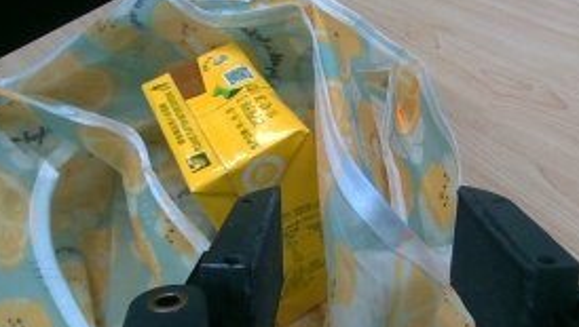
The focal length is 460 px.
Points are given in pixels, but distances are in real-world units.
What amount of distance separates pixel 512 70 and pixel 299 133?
8.38 inches

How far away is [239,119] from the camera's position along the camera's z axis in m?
0.15

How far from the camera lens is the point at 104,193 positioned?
0.25 m

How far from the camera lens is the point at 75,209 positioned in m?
0.24

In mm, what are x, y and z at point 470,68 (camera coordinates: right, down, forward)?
(121, -64, 302)

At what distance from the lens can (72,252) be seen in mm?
237

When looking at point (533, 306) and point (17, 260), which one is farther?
point (17, 260)

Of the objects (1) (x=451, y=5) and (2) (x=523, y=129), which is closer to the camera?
(2) (x=523, y=129)

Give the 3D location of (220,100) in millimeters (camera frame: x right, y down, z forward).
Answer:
(-22, -21, 157)

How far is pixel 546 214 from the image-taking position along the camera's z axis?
218 millimetres

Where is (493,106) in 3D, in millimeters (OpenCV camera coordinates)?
(125, -35, 274)

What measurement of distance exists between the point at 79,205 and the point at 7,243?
0.04m

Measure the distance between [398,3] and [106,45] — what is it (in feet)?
0.79

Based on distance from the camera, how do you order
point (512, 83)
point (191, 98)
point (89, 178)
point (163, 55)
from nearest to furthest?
point (191, 98)
point (163, 55)
point (89, 178)
point (512, 83)

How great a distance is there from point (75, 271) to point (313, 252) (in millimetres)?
124

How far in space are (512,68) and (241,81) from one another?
0.695ft

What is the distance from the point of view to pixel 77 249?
0.24 metres

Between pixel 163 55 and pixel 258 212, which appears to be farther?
pixel 163 55

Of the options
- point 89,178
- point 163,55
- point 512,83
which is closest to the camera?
point 163,55

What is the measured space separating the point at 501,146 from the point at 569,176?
0.128 ft

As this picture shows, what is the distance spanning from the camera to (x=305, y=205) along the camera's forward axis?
0.537 feet

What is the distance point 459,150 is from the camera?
25.6cm

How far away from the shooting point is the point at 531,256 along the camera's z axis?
0.07 metres
